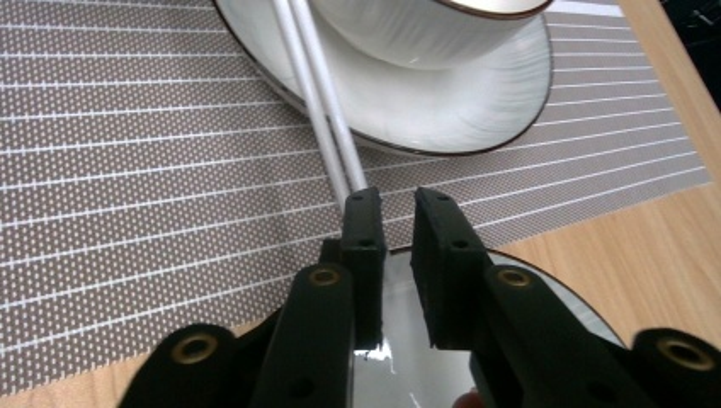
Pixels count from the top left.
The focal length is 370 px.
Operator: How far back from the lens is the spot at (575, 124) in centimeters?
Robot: 24.0 cm.
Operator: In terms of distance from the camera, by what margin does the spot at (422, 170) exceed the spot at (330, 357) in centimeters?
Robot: 13.2 cm.
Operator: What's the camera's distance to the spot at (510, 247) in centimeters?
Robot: 18.8 cm.
